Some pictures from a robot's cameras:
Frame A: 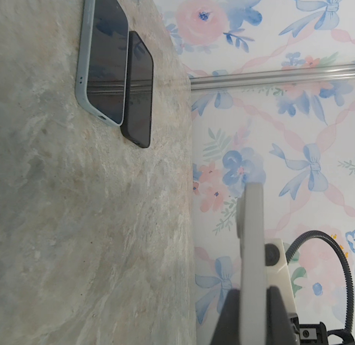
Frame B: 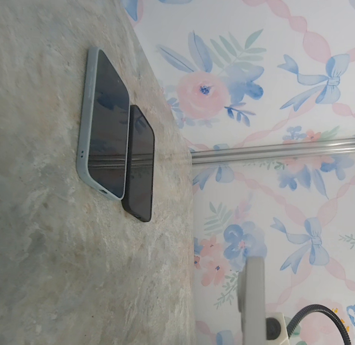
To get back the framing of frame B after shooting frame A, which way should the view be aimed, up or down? Up
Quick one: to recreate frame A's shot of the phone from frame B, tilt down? Yes
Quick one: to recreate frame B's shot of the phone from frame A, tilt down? No
